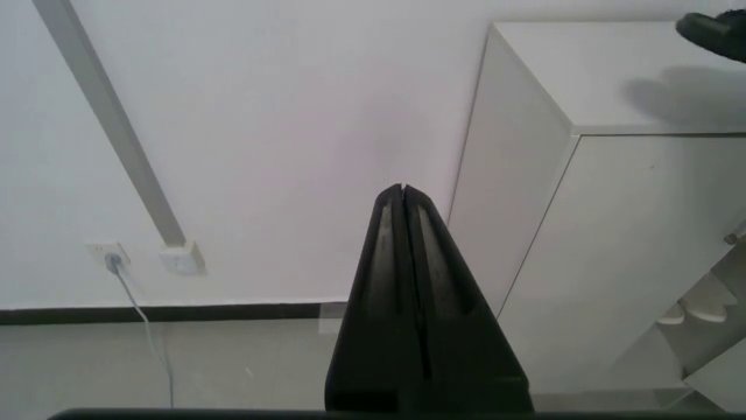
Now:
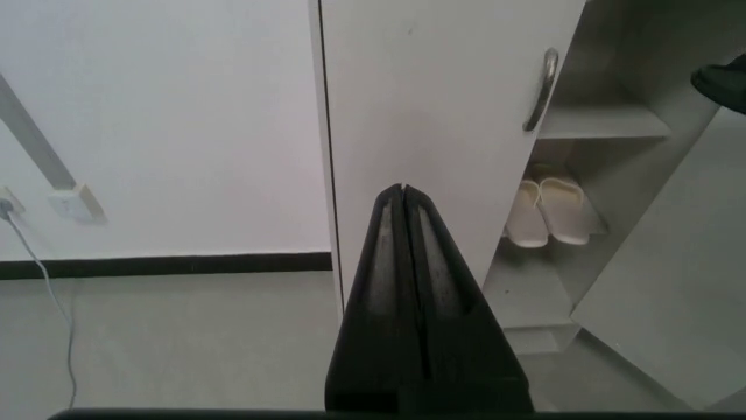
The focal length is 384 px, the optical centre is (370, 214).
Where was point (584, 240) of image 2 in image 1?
[723, 318]
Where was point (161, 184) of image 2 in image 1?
[272, 242]
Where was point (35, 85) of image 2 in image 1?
[173, 157]
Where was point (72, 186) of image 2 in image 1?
[183, 243]
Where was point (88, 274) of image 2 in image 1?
[179, 318]
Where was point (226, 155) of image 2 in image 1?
[344, 217]
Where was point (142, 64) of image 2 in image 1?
[283, 138]
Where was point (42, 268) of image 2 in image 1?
[141, 313]
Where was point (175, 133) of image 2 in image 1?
[298, 198]
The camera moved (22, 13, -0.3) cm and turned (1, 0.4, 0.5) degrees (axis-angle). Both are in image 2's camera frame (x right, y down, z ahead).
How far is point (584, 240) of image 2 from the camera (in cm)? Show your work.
In image 1: (723, 318)
Lens distortion: small
Corrected for the turn = (723, 318) rotated by (-1, -0.4, -0.5) degrees = (721, 321)
Parallax in x = 721 − 584 = 137 px
Pixels from centre = 721 − 370 = 351 px
Depth = (focal length × move right − pixels from centre × move ahead) ÷ parallax = (384 × 22 − 351 × (-0.3)) ÷ 137 = (8448 − (-105.3)) ÷ 137 = 8553.3 ÷ 137 = 62.4 cm
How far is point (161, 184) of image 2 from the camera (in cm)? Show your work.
In image 1: (272, 242)
Lens distortion: small
Corrected for the turn = (272, 242) rotated by (-1, -0.4, -0.5) degrees = (269, 250)
Parallax in x = 269 − 161 = 108 px
Pixels from centre = 269 − 370 = -101 px
Depth = (focal length × move right − pixels from centre × move ahead) ÷ parallax = (384 × 22 − (-101) × (-0.3)) ÷ 108 = (8448 − 30.3) ÷ 108 = 8417.7 ÷ 108 = 77.9 cm
